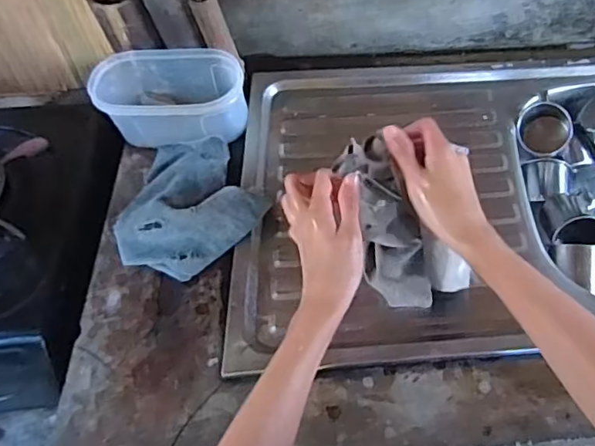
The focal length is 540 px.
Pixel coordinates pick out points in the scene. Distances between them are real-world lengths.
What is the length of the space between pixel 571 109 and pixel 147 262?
568 mm

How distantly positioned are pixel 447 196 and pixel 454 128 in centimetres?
28.0

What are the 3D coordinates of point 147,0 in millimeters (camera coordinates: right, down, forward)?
(-164, -253, 646)

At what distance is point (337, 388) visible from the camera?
0.536 metres

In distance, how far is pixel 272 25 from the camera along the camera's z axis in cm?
73.0

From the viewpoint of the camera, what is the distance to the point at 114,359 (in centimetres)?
59.1

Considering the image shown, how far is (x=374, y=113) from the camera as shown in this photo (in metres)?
0.709

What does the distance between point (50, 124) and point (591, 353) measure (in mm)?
696

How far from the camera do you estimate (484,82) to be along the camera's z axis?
2.276 ft

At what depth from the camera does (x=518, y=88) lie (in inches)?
26.94

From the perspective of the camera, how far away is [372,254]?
58.0cm

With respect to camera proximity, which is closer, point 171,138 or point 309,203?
point 309,203

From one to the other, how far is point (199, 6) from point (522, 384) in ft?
1.749

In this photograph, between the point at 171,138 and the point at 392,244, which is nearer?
the point at 392,244

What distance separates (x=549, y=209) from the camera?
2.124ft

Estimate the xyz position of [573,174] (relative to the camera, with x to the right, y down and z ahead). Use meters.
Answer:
(0.371, -0.065, 0.676)

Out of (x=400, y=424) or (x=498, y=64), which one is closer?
(x=400, y=424)

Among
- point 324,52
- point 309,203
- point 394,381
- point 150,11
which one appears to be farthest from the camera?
point 324,52

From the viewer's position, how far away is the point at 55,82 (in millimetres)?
899

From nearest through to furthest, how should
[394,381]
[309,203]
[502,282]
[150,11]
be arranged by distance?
[502,282]
[309,203]
[394,381]
[150,11]

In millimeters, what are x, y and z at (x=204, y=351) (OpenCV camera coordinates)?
(-85, 125, 576)

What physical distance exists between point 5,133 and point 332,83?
420 mm

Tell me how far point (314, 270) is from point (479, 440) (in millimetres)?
228
